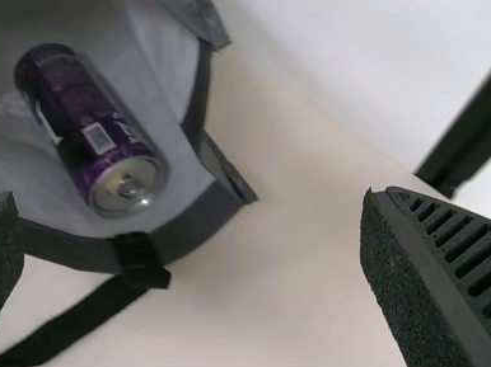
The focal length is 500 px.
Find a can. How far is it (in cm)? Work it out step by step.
Pixel: (115, 169)
Endpoints: (57, 149), (119, 108)
Span in the image = sqrt((119 - 57)^2 + (149 - 108)^2) = 74 px
Real span: about 5.0 cm
Distance from the camera = focal length * real span / span in the image = 500 * 5.0 / 74 = 33.8 cm
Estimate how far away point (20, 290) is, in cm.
34.3
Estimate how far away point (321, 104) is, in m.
0.486
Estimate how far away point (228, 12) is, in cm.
49.9
